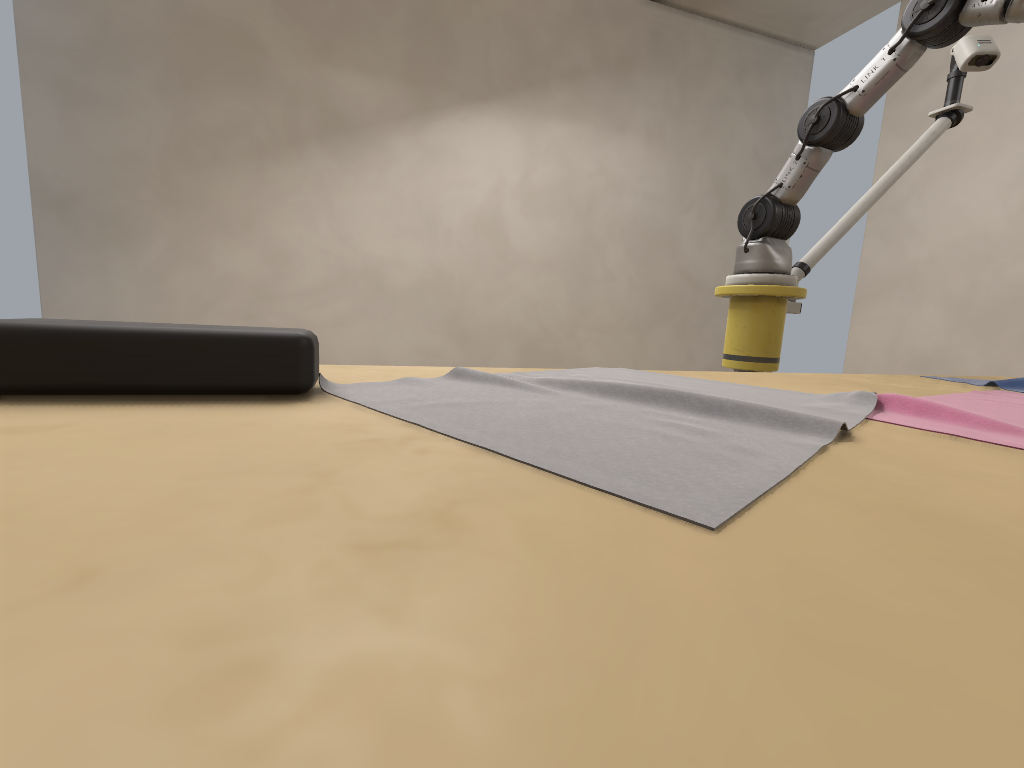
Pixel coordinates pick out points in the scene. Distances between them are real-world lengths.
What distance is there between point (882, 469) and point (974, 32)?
3.16 m

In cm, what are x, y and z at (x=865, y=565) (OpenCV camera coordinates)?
(10.8, 5.5, 14.1)

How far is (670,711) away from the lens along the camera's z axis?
0.08 metres

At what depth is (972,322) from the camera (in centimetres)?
212.0

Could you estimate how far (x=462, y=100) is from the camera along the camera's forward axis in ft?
7.61

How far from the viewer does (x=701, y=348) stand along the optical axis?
299.7 cm

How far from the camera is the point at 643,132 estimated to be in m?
2.64

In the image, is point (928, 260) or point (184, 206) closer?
point (184, 206)

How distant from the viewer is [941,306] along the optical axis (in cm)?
223.4

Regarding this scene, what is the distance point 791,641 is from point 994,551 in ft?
0.36

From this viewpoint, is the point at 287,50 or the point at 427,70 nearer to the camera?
the point at 287,50

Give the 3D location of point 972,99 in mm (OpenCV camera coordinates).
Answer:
(2119, -1309, 2125)

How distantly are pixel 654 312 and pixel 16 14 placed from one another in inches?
123.77

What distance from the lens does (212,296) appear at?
6.958 feet

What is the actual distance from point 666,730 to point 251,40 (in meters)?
2.75

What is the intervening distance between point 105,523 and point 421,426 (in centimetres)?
15.5

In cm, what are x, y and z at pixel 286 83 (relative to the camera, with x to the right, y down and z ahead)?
(-101.6, -135.5, 208.2)

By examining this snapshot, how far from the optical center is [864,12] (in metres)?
2.55

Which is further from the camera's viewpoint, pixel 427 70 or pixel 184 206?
pixel 427 70

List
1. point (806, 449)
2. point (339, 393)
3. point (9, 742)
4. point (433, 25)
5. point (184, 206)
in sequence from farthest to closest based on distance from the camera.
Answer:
point (433, 25), point (184, 206), point (339, 393), point (806, 449), point (9, 742)

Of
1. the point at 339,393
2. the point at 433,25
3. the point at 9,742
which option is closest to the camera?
the point at 9,742

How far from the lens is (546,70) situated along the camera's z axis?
7.952 ft

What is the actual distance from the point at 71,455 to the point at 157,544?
0.11m
